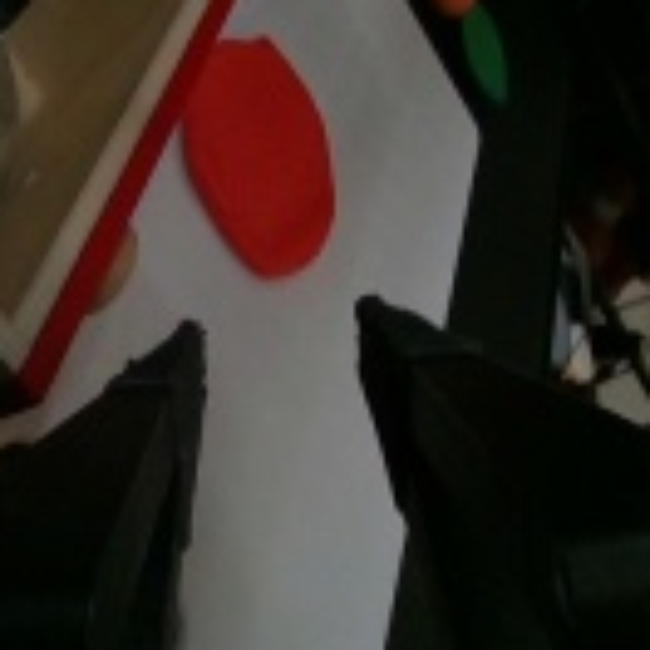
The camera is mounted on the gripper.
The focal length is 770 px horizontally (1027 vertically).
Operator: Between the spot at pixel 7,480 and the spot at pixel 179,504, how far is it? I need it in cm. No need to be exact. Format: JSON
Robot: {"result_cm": 4}
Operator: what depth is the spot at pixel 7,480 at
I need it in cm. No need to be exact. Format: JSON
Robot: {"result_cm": 9}
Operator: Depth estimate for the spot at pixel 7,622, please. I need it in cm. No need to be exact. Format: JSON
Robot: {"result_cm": 7}
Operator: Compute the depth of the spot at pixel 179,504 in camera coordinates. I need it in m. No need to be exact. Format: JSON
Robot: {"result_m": 0.12}
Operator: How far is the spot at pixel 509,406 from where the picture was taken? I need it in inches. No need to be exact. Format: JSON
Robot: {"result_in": 4}
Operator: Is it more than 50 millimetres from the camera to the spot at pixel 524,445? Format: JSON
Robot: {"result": true}
